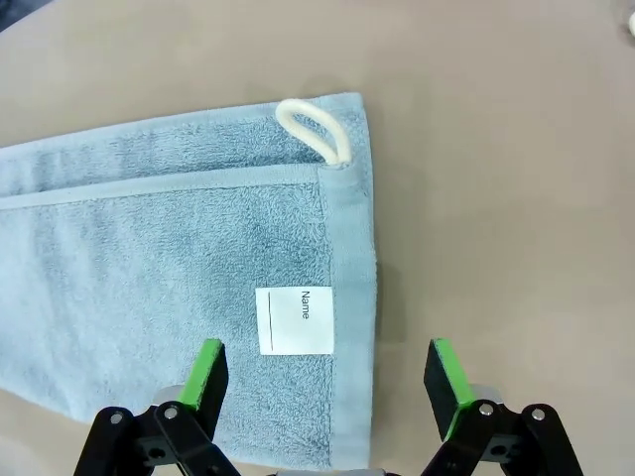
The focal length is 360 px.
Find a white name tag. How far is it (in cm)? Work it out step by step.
Pixel: (295, 320)
Edge pixels: (257, 320), (333, 320)
Size in pixels = 333 − 257 = 76 px
Physical size ≈ 3.6 cm
Distance from the camera = focal length × physical size ÷ size in pixels = 360 × 3.6 ÷ 76 = 17.1 cm
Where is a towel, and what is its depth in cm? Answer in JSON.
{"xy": [179, 268], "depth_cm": 16.7}
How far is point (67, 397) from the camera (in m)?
0.20
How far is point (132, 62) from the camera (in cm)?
15.0
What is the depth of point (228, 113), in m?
0.15
